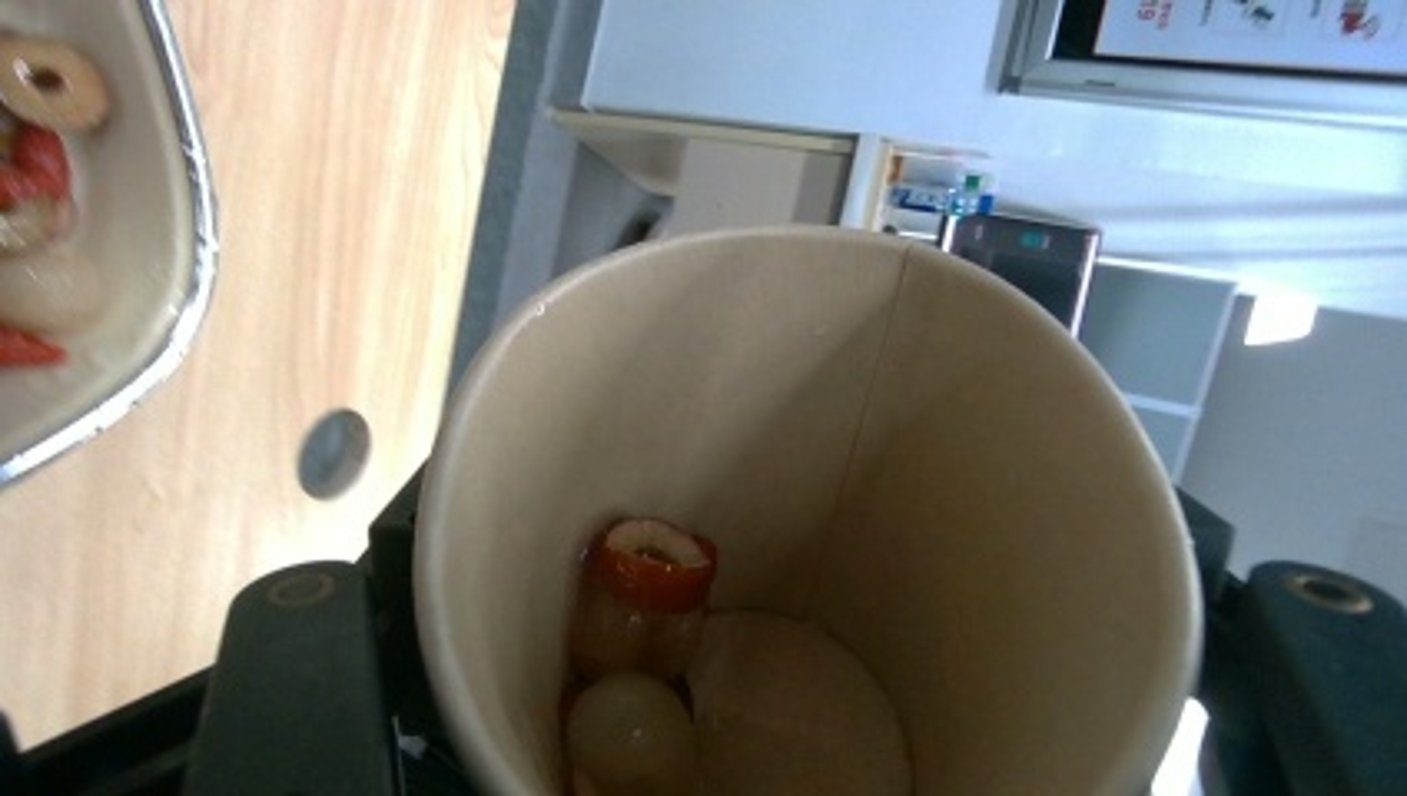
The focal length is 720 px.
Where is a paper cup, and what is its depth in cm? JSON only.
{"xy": [798, 499], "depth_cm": 13.8}
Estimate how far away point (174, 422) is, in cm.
29.4
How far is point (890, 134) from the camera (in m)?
1.362
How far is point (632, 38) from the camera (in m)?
1.510
